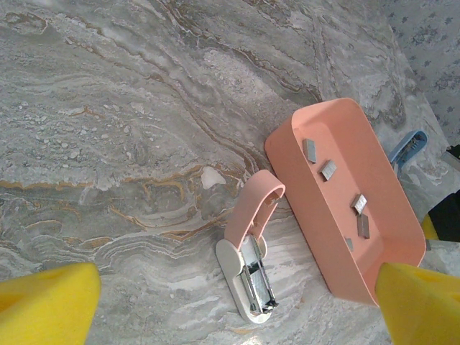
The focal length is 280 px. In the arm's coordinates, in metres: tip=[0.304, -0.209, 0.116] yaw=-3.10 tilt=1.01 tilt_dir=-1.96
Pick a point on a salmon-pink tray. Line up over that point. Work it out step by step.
Salmon-pink tray: at (309, 195)
Spot straight below the gripper: (145, 289)
Offset right in the picture ≈ 0.117 m
Offset up in the picture ≈ 0.074 m
Picture right, in the arm's axes = (cos(yaw), sin(yaw)) = (cos(-3.10), sin(-3.10)) = (-0.999, -0.042)
Picture up, in the arm's axes = (-sin(yaw), cos(yaw)) = (0.042, -0.999)
Move = offset right × picture right + offset up × picture up = 0.117 × (-0.999, -0.042) + 0.074 × (0.042, -0.999) = (-0.114, -0.079) m
New position = tip + move = (0.304, -0.209) + (-0.114, -0.079) = (0.190, -0.288) m
Distance to move = √((-0.114)² + (-0.079)²) = 0.139 m
Already lined up (within 0.02 m)? 0.139 ≥ 0.02, so no
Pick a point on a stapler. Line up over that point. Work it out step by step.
Stapler: at (249, 262)
Spot straight below the gripper: (145, 289)
Offset right in the picture ≈ 0.065 m
Offset up in the picture ≈ 0.017 m
Picture right, in the arm's axes = (cos(yaw), sin(yaw)) = (cos(-3.10), sin(-3.10)) = (-0.999, -0.042)
Picture up, in the arm's axes = (-sin(yaw), cos(yaw)) = (0.042, -0.999)
Move = offset right × picture right + offset up × picture up = 0.065 × (-0.999, -0.042) + 0.017 × (0.042, -0.999) = (-0.064, -0.020) m
New position = tip + move = (0.304, -0.209) + (-0.064, -0.020) = (0.240, -0.229) m
Distance to move = √((-0.064)² + (-0.020)²) = 0.067 m
Already lined up (within 0.02 m)? 0.067 ≥ 0.02, so no
